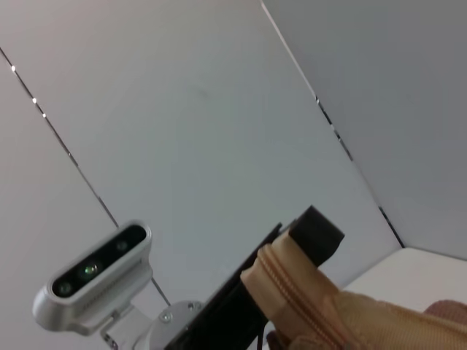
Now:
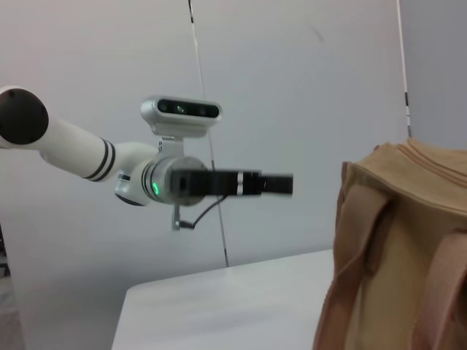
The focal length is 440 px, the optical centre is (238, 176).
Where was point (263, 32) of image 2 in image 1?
[139, 111]
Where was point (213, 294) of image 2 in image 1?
out of view
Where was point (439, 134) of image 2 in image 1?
[372, 139]
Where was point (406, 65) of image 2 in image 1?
[307, 78]
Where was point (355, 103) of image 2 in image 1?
[272, 139]
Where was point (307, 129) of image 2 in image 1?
[234, 189]
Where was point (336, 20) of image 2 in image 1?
[213, 63]
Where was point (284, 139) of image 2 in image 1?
[215, 211]
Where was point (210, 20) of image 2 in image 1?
[74, 124]
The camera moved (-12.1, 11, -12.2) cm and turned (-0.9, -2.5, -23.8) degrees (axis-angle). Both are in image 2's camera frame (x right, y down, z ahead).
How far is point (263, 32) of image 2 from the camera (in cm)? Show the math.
Same point in image 1: (139, 111)
Lens distortion: small
With the camera's turn undone = (139, 111) rotated by (0.9, 2.5, 23.8) degrees = (194, 74)
Parallax in x = 194 - 263 = -69 px
Pixels from centre = 194 - 238 = -44 px
Depth = (focal length * move right - pixels from centre * move ahead) / parallax = (440 * (-12.1) - (-44) * (-12.2)) / (-69) = (-5324 - 536.8) / (-69) = -5860.8 / (-69) = 84.9 cm
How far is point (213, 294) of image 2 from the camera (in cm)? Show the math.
Same point in image 1: out of view, so can't triangulate
Estimated depth ≈ 74.7 cm
